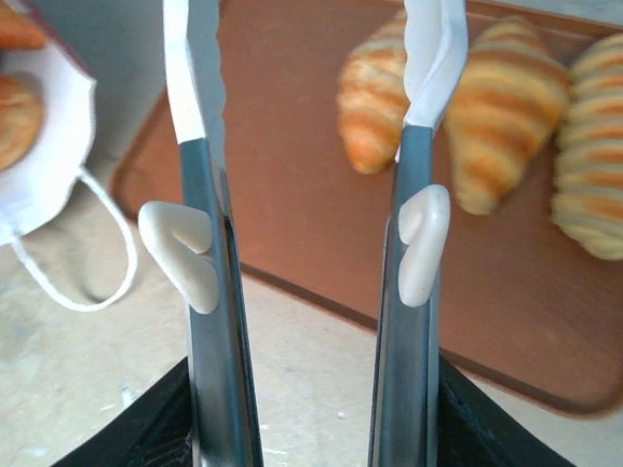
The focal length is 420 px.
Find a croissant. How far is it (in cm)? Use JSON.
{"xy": [505, 109], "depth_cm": 26.0}
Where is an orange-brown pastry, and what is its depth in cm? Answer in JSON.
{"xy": [371, 96], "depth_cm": 28.3}
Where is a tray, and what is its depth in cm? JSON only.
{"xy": [544, 319], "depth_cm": 25.6}
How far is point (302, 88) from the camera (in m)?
0.34
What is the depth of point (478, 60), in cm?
27.1
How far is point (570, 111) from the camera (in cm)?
26.6
